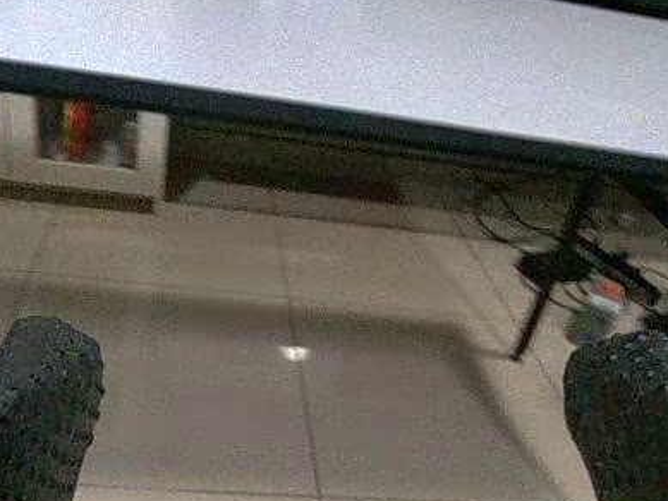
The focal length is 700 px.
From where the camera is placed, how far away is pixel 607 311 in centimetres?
151.8

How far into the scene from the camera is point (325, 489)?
1047 millimetres

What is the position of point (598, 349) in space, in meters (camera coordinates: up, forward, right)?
(-0.014, 0.100, 0.037)

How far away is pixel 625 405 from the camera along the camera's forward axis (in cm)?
8.9

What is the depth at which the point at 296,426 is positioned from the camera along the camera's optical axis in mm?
1144

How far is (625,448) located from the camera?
0.089 m

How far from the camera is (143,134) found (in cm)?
151.6

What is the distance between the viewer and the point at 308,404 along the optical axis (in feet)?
3.927

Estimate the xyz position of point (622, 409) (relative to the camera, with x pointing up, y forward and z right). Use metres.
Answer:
(-0.020, 0.090, 0.036)

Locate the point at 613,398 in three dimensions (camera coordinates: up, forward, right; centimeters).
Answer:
(-1.9, 9.1, 3.6)

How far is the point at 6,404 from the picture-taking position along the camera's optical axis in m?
0.070

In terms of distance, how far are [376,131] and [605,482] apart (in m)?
0.449

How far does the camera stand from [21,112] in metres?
1.457
